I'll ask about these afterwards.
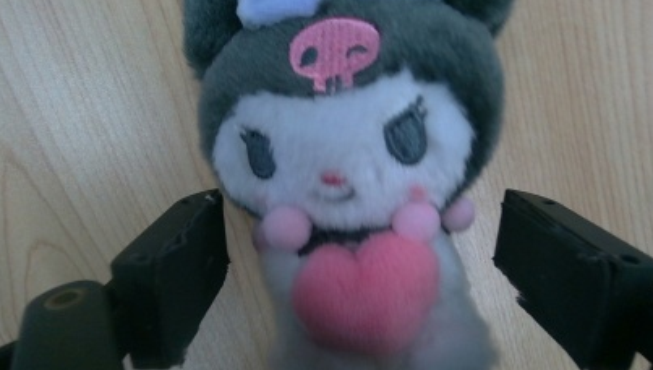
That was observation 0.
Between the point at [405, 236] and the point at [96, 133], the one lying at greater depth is the point at [96, 133].
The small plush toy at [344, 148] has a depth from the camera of 7 centimeters.
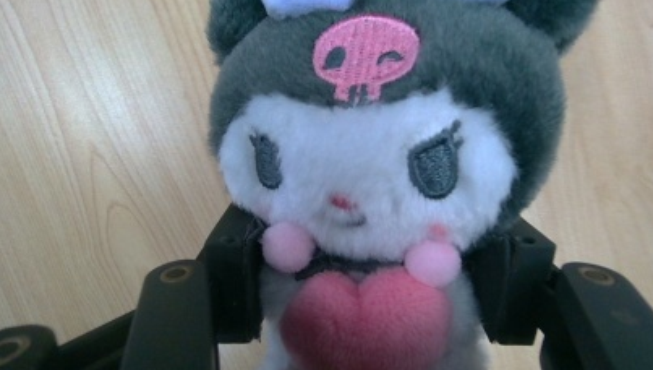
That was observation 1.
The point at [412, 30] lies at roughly 6 centimeters from the camera.
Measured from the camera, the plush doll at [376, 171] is 7 centimeters away.
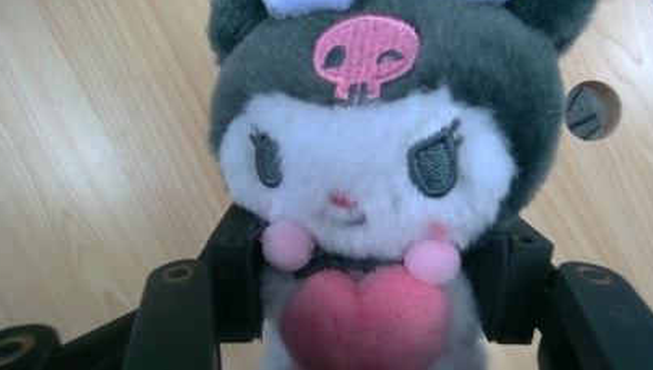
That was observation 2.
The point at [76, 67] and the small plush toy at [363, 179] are 30 centimeters apart.
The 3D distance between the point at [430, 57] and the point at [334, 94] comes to 2 centimeters.
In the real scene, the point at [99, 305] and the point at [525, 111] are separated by 32 centimeters, point to point.
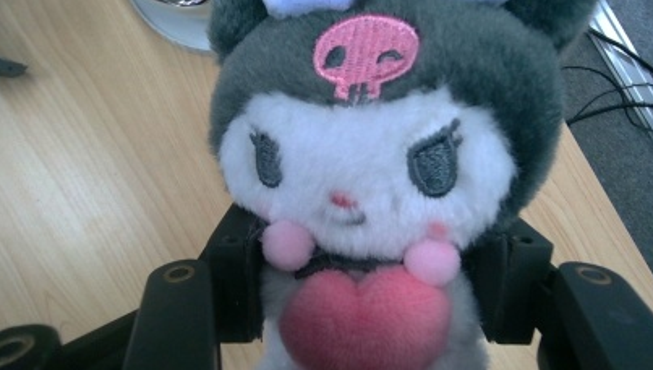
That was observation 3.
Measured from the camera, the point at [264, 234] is 8 centimeters away.
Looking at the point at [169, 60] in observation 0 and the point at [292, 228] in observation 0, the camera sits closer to the point at [292, 228] in observation 0.
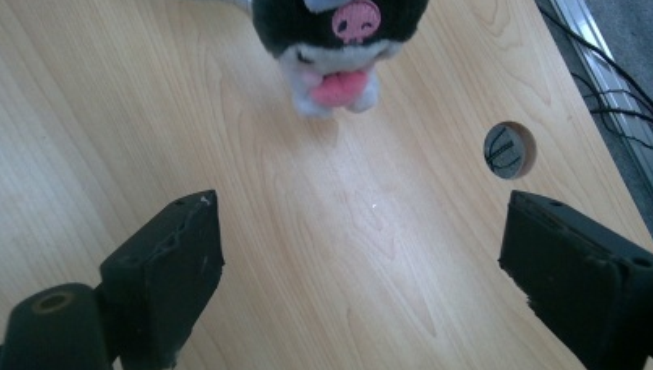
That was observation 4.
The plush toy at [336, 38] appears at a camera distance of 15 centimeters.
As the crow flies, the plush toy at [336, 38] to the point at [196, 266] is 12 centimeters.
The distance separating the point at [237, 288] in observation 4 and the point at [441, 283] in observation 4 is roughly 16 centimeters.
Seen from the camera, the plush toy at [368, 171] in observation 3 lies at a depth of 7 centimeters.
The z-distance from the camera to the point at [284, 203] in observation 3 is 8 centimeters.
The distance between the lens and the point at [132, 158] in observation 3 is 32 centimeters.
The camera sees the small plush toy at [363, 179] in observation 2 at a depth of 7 centimeters.
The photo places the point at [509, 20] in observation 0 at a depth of 12 centimeters.
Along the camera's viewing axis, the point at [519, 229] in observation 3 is 8 centimeters out.
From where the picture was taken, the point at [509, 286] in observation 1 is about 7 centimeters away.
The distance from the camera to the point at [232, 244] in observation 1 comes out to 7 centimeters.
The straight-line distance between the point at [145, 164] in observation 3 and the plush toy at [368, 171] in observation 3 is 31 centimeters.
